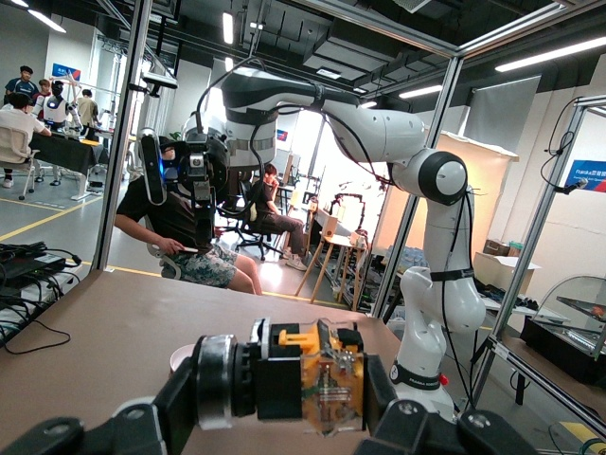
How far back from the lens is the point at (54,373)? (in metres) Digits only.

0.809

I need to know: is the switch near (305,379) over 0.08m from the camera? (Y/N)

Y

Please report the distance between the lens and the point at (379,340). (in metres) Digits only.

1.425

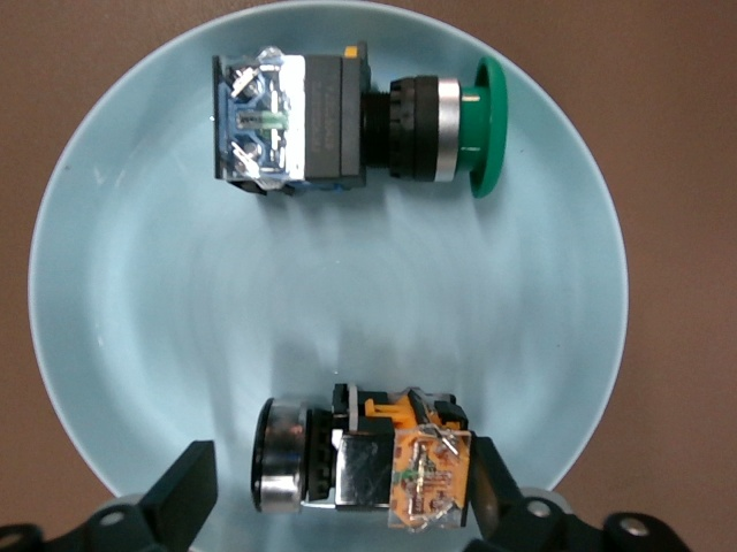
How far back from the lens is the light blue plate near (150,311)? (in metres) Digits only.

0.154

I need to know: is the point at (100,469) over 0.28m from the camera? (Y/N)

N

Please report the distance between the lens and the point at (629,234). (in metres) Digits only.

0.153

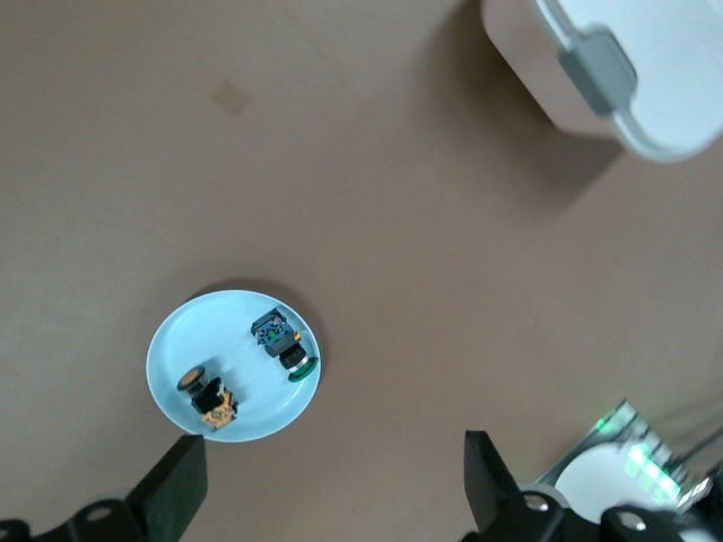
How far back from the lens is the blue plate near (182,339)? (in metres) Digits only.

0.474

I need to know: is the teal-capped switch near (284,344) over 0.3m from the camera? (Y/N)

Y

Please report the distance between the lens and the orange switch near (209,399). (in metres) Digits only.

0.470

